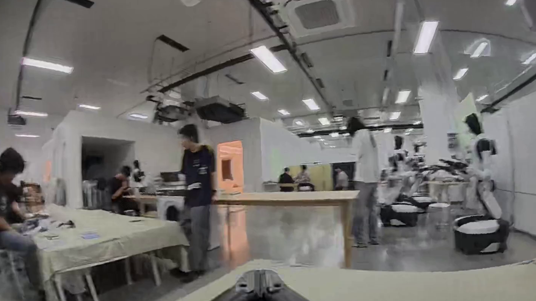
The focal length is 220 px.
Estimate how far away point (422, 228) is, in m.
2.765
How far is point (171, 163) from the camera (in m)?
7.229
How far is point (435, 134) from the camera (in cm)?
426.7
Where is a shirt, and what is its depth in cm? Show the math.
Pixel: (197, 164)
Endpoints: (197, 150), (197, 206)
Size in pixels = 206 - 150 = 56 px
Real size ~ 57.8 cm
Depth = focal length * real size / size in pixels = 220 * 57.8 / 56 = 227.1 cm
